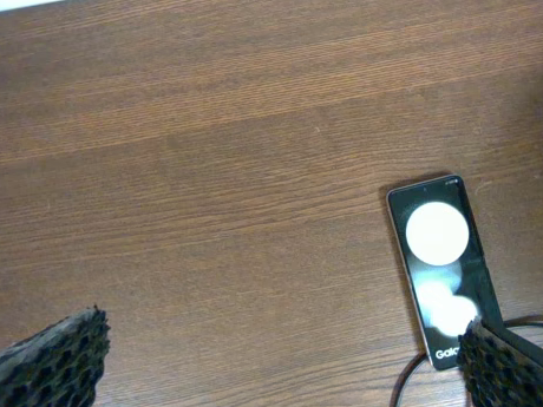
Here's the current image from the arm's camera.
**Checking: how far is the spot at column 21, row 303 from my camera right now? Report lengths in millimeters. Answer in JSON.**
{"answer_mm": 365}

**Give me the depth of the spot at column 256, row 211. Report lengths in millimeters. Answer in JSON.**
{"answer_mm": 356}

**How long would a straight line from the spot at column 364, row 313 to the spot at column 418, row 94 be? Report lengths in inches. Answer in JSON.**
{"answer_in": 8.2}

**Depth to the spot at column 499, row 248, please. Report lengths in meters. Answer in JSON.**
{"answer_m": 0.341}

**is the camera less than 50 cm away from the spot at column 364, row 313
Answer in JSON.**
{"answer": true}

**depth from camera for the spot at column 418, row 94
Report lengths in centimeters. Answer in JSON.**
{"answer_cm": 35.2}

